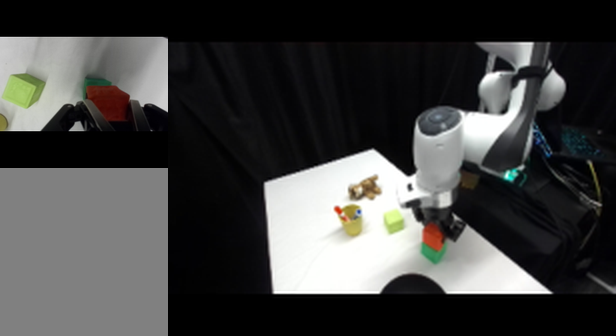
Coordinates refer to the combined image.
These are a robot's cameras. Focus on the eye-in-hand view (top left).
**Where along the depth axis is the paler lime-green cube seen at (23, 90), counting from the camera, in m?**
Around 0.186 metres.

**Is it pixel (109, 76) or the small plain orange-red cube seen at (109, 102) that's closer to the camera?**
The closer one is the small plain orange-red cube seen at (109, 102).

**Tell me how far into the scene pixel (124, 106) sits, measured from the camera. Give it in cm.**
Close to 12.0 centimetres.

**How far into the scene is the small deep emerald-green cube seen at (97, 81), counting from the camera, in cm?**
It's about 20.1 centimetres away.

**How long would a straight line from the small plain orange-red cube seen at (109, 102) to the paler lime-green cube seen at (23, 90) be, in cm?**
Approximately 17.1 centimetres.

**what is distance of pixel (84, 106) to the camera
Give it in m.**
Its depth is about 0.107 metres.

